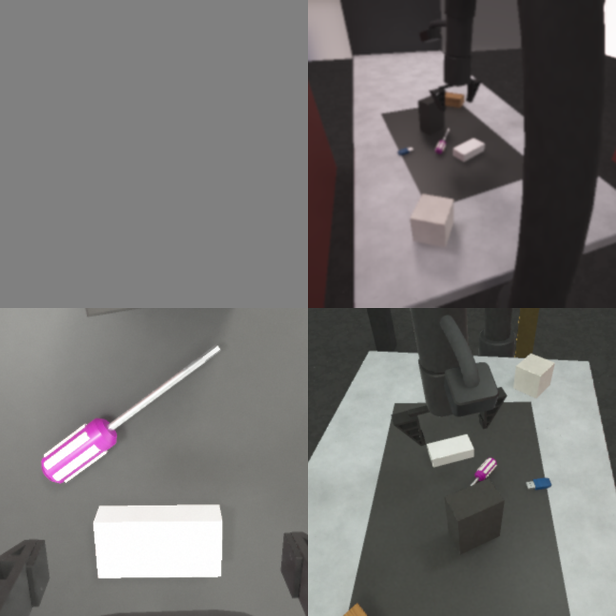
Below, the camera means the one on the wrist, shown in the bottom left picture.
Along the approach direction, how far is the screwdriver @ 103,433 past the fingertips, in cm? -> 9.3
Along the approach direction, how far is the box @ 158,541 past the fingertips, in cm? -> 8.7
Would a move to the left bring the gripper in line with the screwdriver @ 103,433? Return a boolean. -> True
